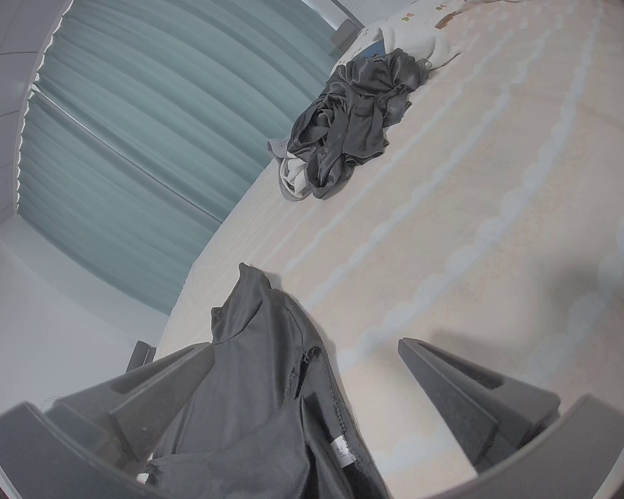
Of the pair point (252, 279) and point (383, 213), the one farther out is point (252, 279).
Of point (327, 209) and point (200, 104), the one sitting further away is point (200, 104).
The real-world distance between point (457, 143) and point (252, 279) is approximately 34.5 centimeters.
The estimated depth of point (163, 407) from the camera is 4.7 centimeters.
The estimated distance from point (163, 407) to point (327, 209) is 27.7 centimeters.
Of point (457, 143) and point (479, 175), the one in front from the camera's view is point (479, 175).
